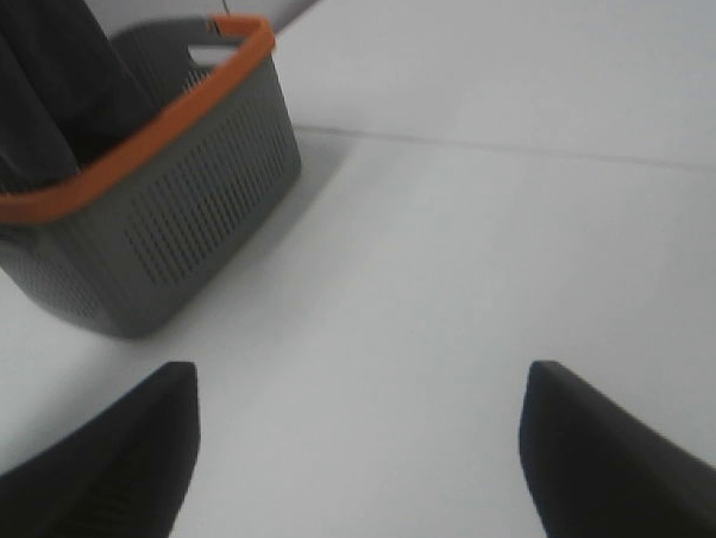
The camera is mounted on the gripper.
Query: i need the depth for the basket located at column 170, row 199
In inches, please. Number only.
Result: 22.1
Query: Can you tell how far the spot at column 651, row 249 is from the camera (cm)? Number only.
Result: 54.3
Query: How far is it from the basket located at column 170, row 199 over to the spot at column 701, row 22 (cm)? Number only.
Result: 73.7
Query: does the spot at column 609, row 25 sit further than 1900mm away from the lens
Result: no
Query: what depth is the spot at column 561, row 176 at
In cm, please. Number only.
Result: 64.3
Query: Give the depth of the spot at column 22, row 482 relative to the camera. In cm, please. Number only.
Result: 7.6
